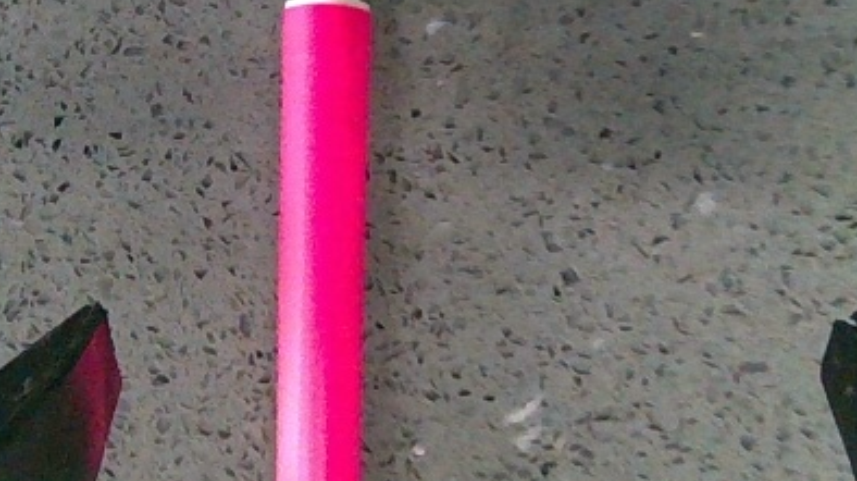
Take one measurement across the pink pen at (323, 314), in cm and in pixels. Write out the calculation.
Real size ≈ 1.4 cm
Edge pixels: (280, 313), (362, 315)
Size in the image = √((362 - 280)² + (315 - 313)²) = 82 px
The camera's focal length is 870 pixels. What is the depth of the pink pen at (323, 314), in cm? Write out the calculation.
Distance from the camera = focal length × real size / size in the image = 870 × 1.4 / 82 = 14.9 cm
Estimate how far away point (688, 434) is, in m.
0.155
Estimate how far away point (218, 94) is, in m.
0.164
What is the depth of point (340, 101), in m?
0.150
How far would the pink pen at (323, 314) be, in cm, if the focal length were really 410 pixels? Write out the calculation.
Distance from the camera = focal length × real size / size in the image = 410 × 1.4 / 82 = 7.0 cm
